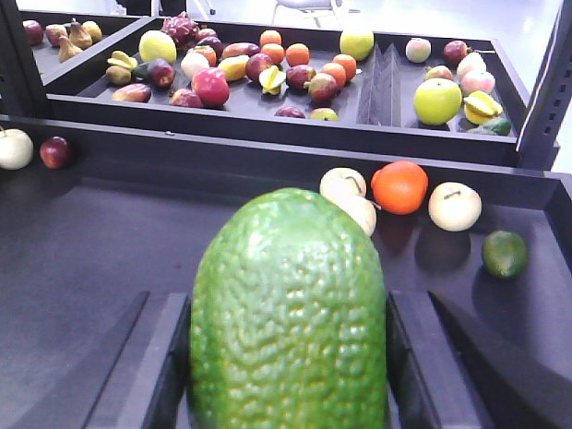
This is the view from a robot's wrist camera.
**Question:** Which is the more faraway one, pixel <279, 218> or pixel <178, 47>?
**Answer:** pixel <178, 47>

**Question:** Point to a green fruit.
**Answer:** <289, 271>

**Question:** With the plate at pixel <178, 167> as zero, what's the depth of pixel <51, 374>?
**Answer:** not in the image

